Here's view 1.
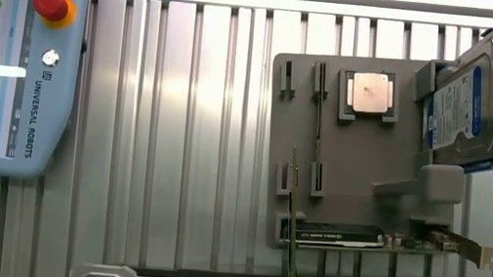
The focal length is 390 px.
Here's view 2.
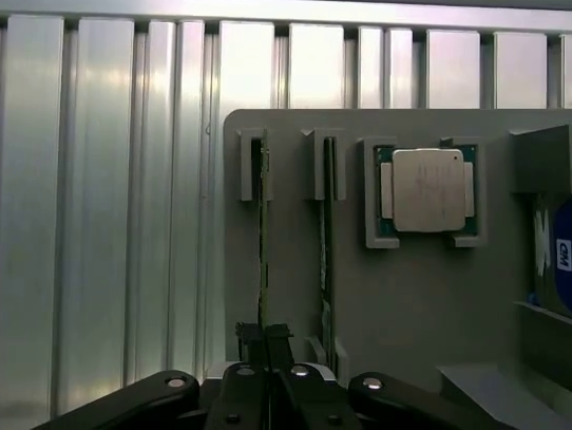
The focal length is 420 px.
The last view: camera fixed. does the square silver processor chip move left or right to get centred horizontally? left
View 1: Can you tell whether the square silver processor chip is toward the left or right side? right
